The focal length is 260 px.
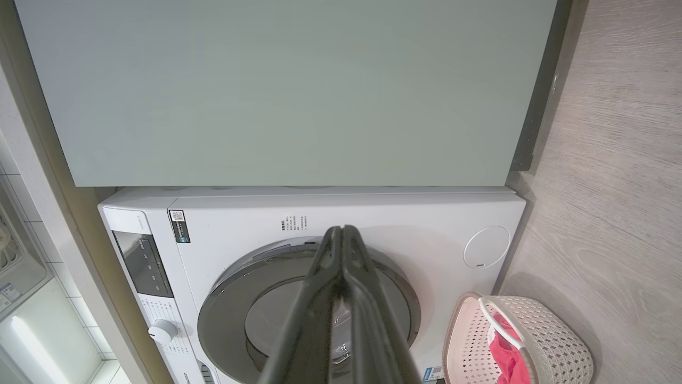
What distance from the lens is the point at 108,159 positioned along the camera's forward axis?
42.5cm

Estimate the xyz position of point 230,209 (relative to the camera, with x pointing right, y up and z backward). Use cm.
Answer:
(-20.5, 0.9, -47.7)

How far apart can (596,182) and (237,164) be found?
0.63 metres

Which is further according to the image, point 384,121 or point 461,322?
point 461,322

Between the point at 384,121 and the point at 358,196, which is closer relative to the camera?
the point at 384,121

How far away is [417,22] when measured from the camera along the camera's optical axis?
40.3 centimetres

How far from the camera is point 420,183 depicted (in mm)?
519

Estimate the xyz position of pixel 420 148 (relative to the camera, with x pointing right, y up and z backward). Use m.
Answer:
(0.146, 0.124, -0.488)

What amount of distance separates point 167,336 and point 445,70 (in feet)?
2.60

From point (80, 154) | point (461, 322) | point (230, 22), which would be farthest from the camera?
point (461, 322)

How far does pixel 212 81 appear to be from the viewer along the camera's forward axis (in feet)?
1.31

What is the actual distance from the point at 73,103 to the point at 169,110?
14.5 cm

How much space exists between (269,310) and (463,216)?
0.47m

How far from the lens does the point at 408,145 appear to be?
48.3 cm

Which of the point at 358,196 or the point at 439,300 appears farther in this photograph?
the point at 439,300

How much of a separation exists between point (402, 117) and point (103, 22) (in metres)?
0.47

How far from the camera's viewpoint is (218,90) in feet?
1.33

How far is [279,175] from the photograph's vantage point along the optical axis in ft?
1.56

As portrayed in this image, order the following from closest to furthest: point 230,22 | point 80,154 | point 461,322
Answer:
point 230,22
point 80,154
point 461,322

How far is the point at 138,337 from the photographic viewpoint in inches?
24.59

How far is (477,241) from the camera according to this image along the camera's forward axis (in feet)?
1.93

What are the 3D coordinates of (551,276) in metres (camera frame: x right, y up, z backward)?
(0.439, -0.131, -0.539)

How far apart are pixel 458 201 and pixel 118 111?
626 millimetres
